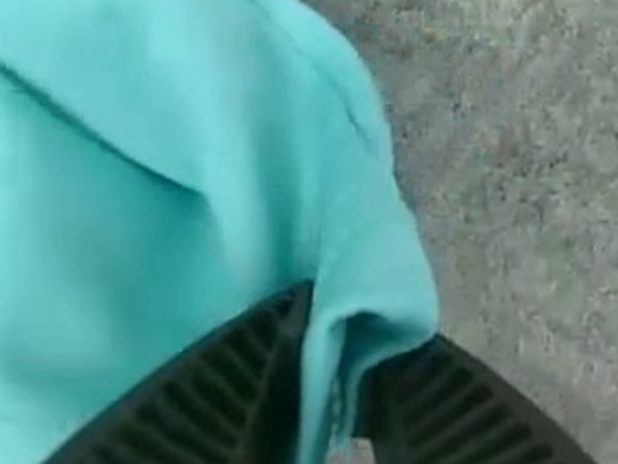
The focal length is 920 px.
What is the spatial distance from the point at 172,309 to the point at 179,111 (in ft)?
0.115

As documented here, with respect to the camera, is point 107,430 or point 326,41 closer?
point 107,430

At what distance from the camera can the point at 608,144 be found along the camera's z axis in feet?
0.704

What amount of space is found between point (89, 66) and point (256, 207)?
0.114 ft

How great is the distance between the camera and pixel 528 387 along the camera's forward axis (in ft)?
0.725

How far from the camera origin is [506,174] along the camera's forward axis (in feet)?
0.686

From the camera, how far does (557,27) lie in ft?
0.671

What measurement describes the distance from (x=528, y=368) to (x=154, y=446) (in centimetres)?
13.7

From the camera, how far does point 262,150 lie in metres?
0.153

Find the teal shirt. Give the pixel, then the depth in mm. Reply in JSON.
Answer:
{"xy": [93, 178], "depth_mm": 159}

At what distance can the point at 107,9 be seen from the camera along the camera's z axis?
0.145 metres

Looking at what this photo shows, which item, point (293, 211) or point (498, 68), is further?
point (498, 68)

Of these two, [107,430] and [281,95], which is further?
[281,95]

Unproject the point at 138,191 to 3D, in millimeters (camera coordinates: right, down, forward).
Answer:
(-29, -7, 161)

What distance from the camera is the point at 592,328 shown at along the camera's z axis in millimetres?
223

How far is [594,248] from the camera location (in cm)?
21.9

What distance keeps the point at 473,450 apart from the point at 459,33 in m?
0.119

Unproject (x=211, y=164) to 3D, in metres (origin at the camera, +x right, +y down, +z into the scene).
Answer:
(-0.016, -0.011, 0.153)
